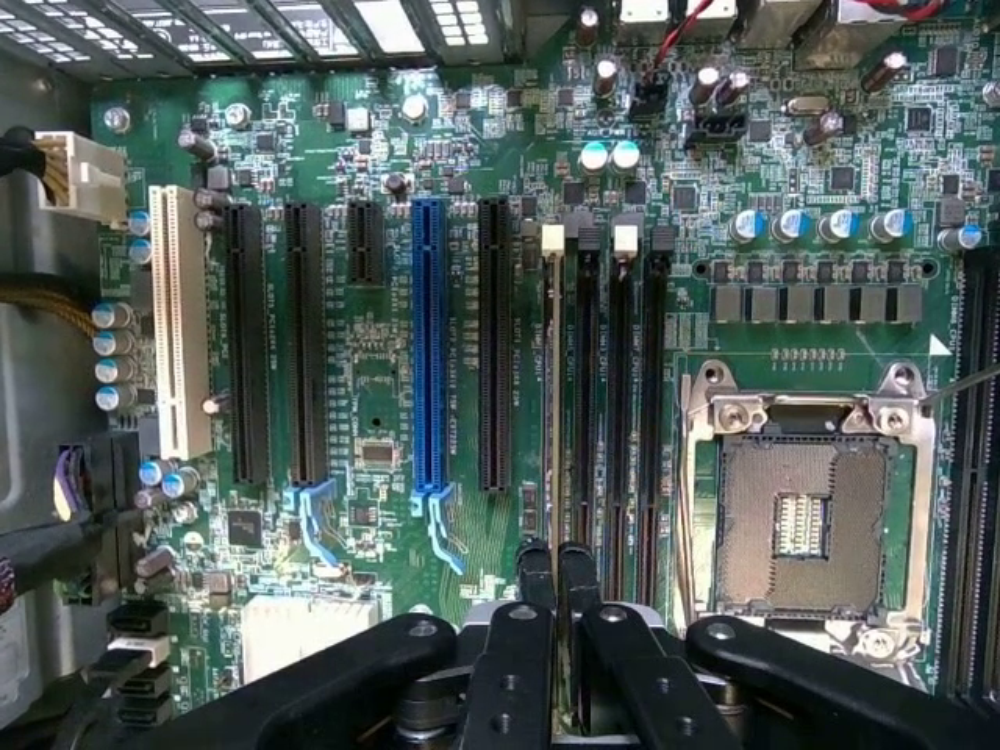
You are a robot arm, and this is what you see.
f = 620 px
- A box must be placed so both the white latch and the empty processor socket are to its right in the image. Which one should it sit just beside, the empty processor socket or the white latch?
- the white latch
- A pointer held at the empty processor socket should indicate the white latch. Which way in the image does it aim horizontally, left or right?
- left
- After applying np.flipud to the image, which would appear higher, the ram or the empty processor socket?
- the empty processor socket
